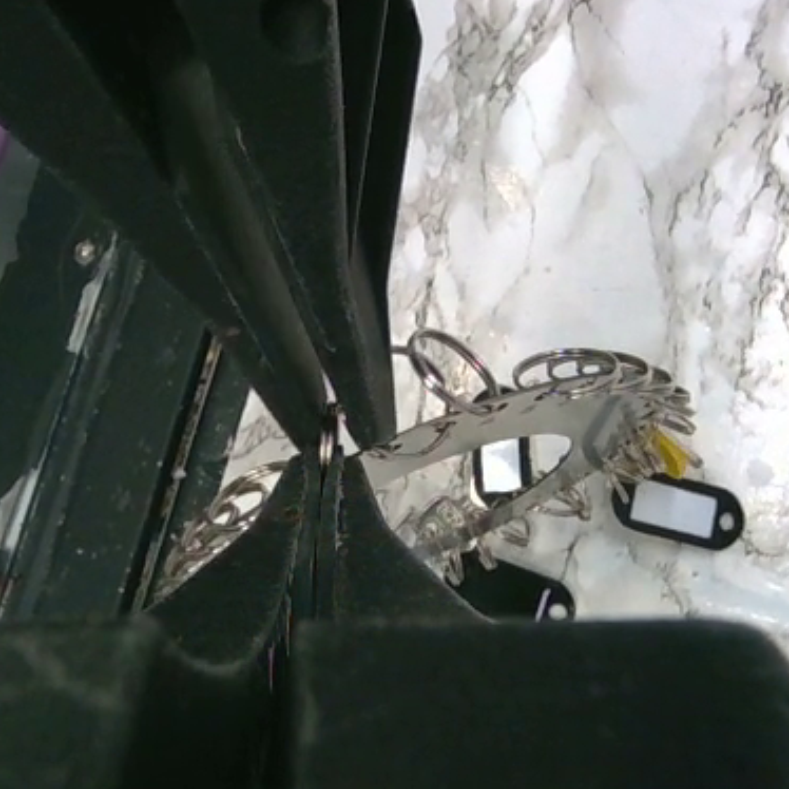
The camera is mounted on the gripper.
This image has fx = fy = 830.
State the distance between the gripper fingertips and the black-tagged key at pixel <697, 513>. About 0.193 meters
